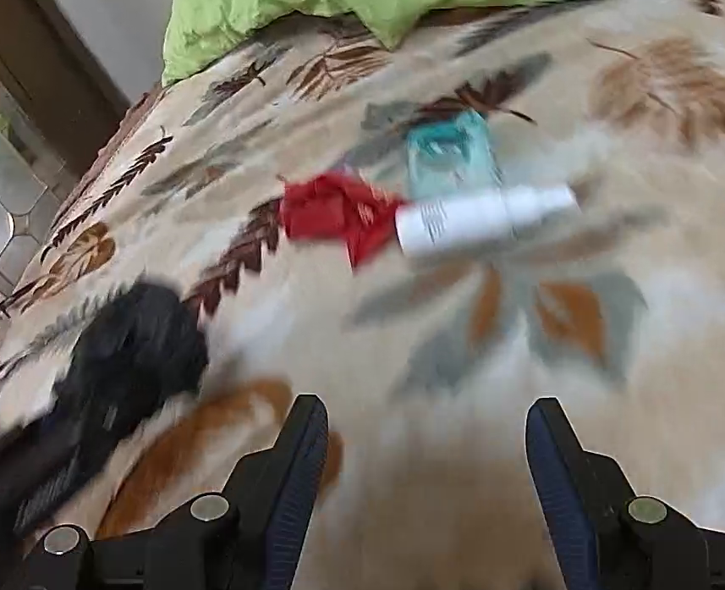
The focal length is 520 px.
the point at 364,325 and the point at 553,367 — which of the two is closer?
the point at 553,367

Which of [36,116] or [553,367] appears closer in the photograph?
[553,367]

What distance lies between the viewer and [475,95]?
0.373m

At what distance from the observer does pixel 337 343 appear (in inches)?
11.17

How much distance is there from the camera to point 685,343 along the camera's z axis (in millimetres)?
189

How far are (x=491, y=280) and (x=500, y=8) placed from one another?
0.353 metres

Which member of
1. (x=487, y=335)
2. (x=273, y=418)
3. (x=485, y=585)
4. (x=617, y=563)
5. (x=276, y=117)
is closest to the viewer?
(x=617, y=563)

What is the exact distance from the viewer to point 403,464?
220 mm

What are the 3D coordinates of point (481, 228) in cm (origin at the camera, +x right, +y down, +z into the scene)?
(6.2, -3.5, 26.6)

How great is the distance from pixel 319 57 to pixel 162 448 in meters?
0.443

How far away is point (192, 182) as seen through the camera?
491 mm

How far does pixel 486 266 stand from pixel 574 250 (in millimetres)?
49

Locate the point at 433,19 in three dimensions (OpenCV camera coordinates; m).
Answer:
(0.070, -0.292, 0.495)

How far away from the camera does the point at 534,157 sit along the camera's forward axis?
0.306 m

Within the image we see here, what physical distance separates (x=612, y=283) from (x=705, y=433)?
0.293 feet

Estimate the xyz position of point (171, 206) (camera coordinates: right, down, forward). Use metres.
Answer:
(-0.189, -0.084, 0.482)

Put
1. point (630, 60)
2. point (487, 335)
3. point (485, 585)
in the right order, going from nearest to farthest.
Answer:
1. point (485, 585)
2. point (487, 335)
3. point (630, 60)

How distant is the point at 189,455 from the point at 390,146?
256 mm

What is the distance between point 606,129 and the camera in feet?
0.952

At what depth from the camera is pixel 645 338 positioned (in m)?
0.201

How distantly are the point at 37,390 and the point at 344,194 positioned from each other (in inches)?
13.08

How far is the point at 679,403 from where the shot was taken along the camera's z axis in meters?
0.176

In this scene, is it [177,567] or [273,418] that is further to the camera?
[273,418]
